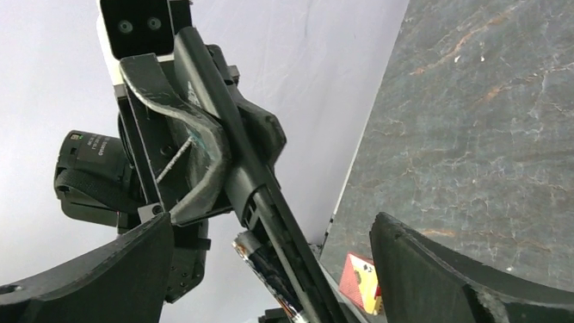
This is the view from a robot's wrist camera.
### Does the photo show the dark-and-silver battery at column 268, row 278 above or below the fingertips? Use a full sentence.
The dark-and-silver battery at column 268, row 278 appears below the fingertips in the photo.

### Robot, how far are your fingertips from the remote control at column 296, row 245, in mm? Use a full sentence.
Distance from the claw tips to the remote control at column 296, row 245 is estimated at 22 mm.

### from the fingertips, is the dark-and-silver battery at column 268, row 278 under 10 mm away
no

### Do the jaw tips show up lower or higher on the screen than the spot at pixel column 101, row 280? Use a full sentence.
The jaw tips are higher in the picture.

